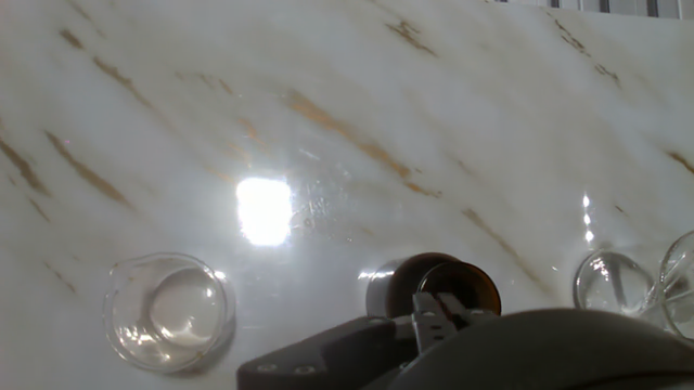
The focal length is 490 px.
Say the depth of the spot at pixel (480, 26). Estimated at 383 mm.
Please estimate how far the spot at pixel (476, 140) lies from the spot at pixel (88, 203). Around 271 mm, point to point.
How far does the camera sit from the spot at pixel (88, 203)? It's roughly 317 mm from the lens.
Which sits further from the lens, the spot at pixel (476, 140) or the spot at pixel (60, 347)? The spot at pixel (476, 140), by depth.
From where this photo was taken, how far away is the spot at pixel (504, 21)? It's roughly 387 mm from the lens.
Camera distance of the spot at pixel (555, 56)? It's 388 mm away.
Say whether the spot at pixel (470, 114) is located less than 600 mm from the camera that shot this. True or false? True
